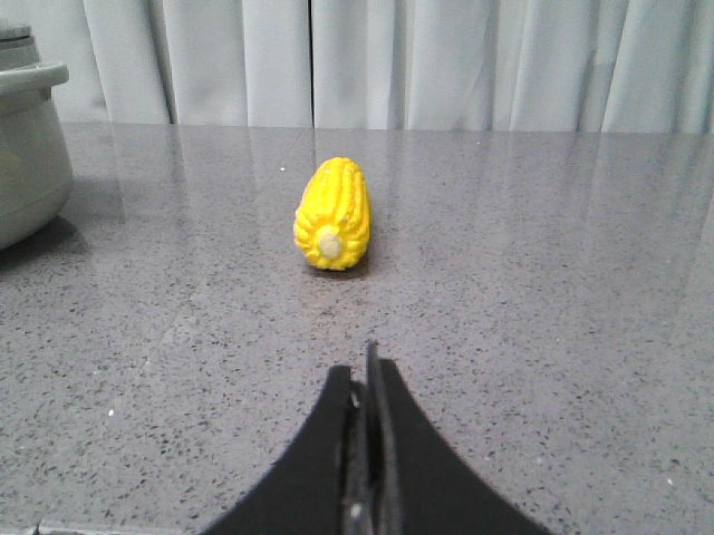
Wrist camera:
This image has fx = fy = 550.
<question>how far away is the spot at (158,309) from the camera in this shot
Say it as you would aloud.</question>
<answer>thirty-two centimetres</answer>
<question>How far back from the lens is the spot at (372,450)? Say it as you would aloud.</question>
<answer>nine centimetres</answer>
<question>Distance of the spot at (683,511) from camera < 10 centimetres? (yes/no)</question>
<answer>no</answer>
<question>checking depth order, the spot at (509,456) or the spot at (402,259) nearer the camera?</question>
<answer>the spot at (509,456)</answer>
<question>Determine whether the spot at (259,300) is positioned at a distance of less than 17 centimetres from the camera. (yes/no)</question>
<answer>no</answer>
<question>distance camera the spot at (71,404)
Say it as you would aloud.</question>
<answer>twenty-four centimetres</answer>
